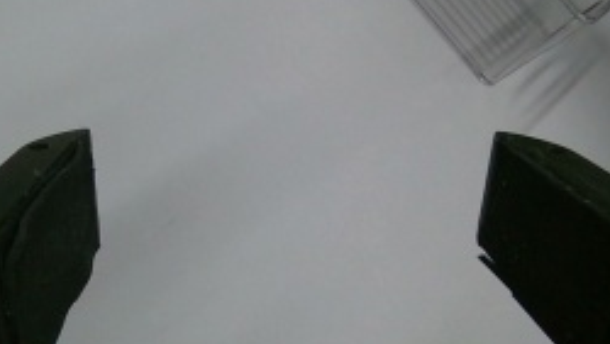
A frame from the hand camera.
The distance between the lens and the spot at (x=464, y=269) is 0.290 meters.
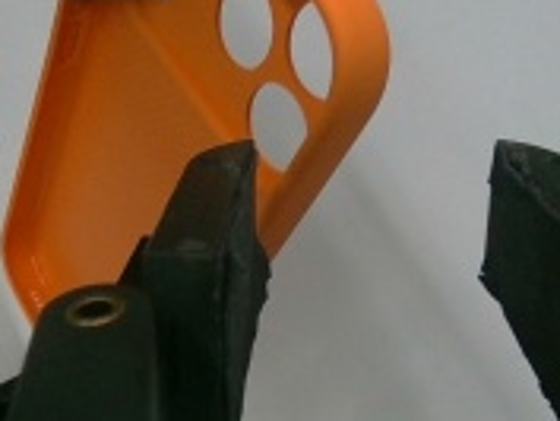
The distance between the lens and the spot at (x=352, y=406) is 0.254 meters.
